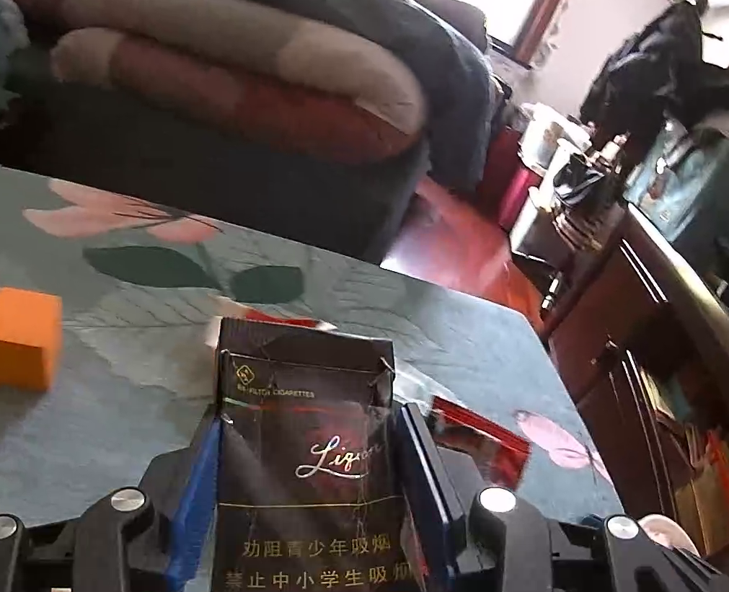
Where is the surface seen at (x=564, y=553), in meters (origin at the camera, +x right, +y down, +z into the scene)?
(0.039, 0.048, 0.067)

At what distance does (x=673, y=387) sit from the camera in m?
0.916

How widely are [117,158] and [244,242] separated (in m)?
0.348

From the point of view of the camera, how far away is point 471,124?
0.507m

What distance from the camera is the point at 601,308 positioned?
3.966 ft

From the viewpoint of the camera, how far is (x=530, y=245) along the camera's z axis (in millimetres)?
2119

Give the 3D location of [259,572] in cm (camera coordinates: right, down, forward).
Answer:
(-2.5, 7.0, 9.4)

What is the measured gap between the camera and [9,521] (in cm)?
5.4

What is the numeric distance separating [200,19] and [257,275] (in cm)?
38.4

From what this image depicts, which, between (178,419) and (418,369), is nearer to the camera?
(178,419)

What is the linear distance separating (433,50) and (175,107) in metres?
0.329

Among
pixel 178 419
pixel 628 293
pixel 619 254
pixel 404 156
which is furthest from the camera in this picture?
pixel 619 254

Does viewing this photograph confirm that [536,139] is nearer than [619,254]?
No

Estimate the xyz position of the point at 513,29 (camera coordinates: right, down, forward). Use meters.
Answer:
(1.079, -1.816, 2.533)

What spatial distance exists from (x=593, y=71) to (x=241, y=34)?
296.0 centimetres

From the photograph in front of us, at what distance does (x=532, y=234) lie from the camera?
82.27 inches

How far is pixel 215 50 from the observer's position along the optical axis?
473mm

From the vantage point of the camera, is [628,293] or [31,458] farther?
[628,293]

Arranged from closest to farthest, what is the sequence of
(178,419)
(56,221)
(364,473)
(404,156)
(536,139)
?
(364,473)
(178,419)
(56,221)
(404,156)
(536,139)

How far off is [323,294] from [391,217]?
24.7 centimetres

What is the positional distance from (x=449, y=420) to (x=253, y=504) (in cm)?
11.1

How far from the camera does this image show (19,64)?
44.9 centimetres

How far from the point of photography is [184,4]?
45.4cm
